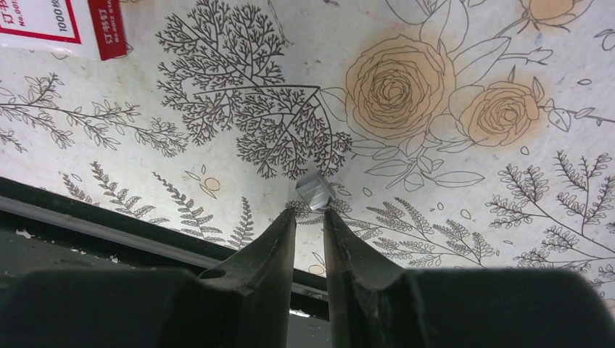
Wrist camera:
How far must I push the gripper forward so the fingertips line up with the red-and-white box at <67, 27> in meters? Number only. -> 0.019
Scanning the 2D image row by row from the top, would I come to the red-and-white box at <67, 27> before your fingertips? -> yes
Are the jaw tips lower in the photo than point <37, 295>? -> no
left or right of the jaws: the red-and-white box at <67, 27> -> left
